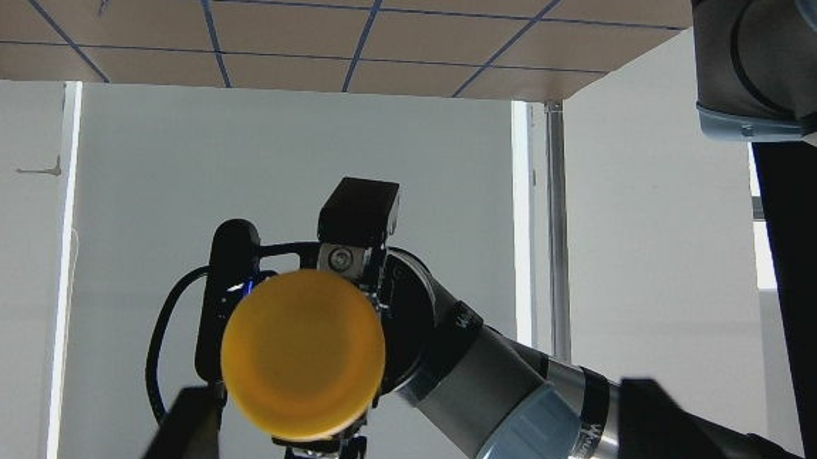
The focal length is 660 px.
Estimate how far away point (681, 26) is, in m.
1.00
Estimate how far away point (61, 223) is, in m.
2.31
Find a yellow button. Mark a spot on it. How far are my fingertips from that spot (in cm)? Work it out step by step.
Where the fingertips would meet: at (415, 401), depth ≈ 16.0 cm
Yellow button: at (303, 340), depth ≈ 16.5 cm
Ahead = object depth - fingertip depth = 16.5 - 16.0 = 0.5 cm
Right of the fingertips ≈ -2.8 cm
Down from the fingertips ≈ -1.3 cm
Straight-line distance = √(ahead² + right² + down²) = √(0.5² + (-2.8)² + (-1.3)²) = 3.1 cm
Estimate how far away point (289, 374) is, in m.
0.16
